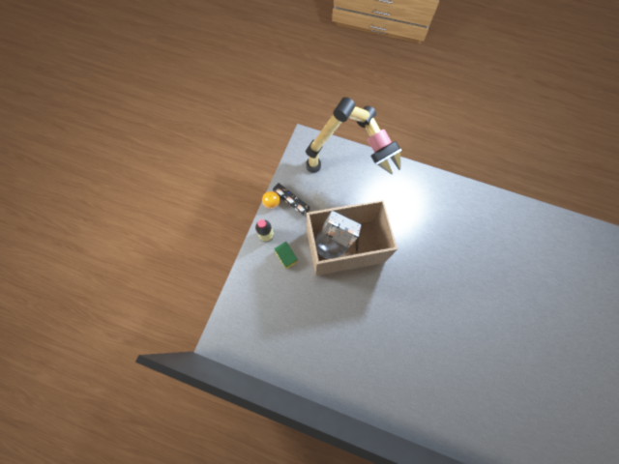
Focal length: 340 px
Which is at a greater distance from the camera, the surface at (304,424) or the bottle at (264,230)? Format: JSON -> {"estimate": "bottle at (264,230)"}
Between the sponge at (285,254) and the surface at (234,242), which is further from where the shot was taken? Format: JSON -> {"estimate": "surface at (234,242)"}
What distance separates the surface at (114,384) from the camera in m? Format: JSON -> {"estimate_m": 1.92}
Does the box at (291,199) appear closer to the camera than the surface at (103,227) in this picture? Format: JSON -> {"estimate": true}
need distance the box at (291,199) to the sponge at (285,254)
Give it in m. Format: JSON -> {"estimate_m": 0.25}
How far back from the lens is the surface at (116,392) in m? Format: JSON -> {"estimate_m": 1.91}
